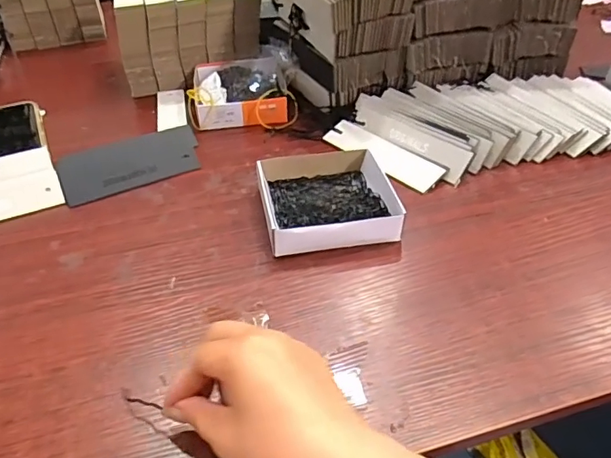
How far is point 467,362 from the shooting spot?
317 millimetres

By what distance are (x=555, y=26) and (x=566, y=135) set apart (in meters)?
0.15

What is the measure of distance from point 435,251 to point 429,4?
268 mm

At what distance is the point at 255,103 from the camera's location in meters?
0.52

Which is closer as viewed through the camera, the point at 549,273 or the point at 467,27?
the point at 549,273

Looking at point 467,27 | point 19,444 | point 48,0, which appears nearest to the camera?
point 19,444

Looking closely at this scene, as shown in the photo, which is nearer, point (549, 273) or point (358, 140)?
point (549, 273)

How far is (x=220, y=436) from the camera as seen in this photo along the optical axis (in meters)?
0.23

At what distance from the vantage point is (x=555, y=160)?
482 mm

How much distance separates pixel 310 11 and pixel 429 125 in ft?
0.54

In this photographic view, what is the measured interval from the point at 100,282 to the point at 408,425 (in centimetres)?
23.8

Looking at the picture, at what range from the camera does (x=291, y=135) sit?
518 mm

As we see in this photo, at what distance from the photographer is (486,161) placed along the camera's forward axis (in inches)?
18.44

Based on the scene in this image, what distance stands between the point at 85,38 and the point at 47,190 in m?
0.40

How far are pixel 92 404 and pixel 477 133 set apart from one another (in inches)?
15.51

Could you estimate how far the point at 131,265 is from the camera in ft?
1.24

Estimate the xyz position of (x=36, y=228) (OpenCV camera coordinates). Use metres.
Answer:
(-0.230, -0.001, 0.406)

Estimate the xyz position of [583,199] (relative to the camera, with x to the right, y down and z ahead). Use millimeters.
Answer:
(240, -26, 444)

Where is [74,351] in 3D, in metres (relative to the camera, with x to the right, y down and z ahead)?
(-0.151, 0.080, 0.314)

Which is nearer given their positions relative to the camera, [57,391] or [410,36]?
[57,391]

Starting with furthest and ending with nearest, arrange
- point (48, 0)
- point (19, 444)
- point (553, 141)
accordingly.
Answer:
1. point (48, 0)
2. point (553, 141)
3. point (19, 444)

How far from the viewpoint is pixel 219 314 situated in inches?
13.40

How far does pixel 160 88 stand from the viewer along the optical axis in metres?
0.59
